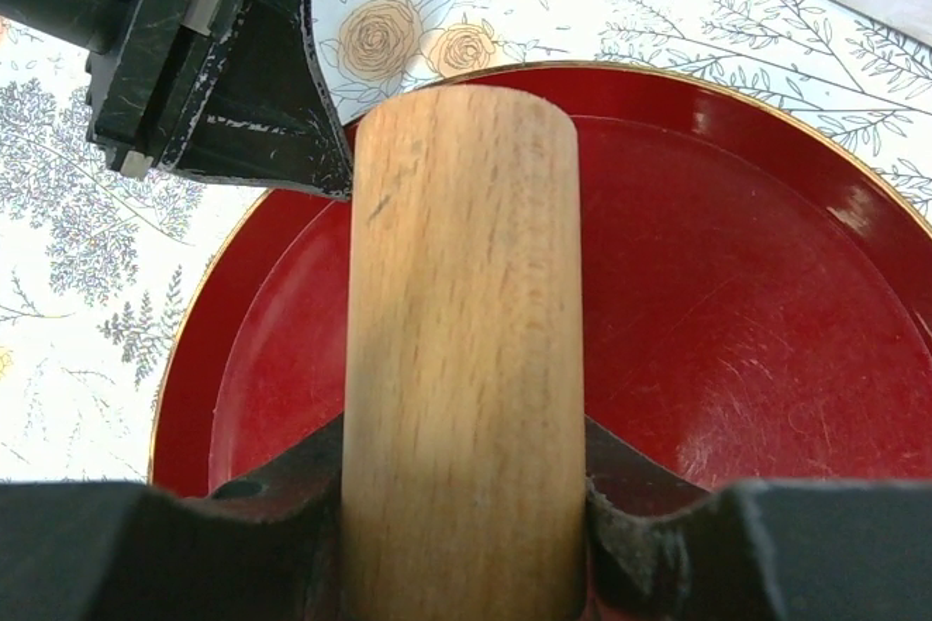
Question: For someone facing the lens head-on, which arm, right or left, would have to reach across their body to touch the red plate located at (797, 351)?
Answer: Right.

Question: Would a gripper entering from the left border of the photo reach the red plate located at (797, 351) sooner than one entering from the right border?
Answer: No.

